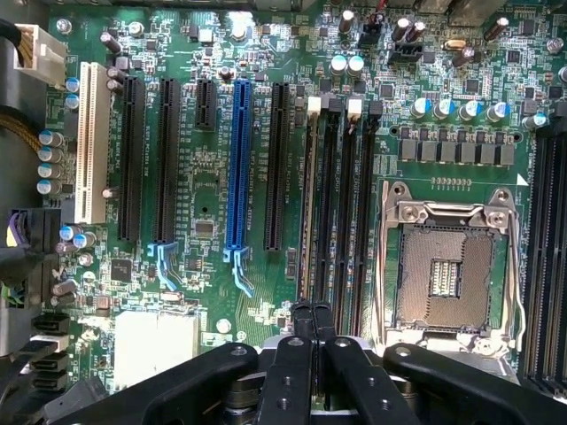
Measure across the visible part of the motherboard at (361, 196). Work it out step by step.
Real size ≈ 27.8 cm
Endpoints: (44, 196), (545, 196)
Apparent size = 545 - 44 = 501 px
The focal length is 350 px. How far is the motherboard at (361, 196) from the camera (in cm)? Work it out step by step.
Depth = focal length · real size / apparent size = 350 · 27.8 / 501 = 19.4 cm
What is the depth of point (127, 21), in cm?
19.5
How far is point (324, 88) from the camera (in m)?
0.192
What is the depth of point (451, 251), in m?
0.189
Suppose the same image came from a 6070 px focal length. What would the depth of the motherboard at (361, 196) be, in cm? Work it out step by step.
Depth = focal length · real size / apparent size = 6070 · 27.8 / 501 = 336.8 cm
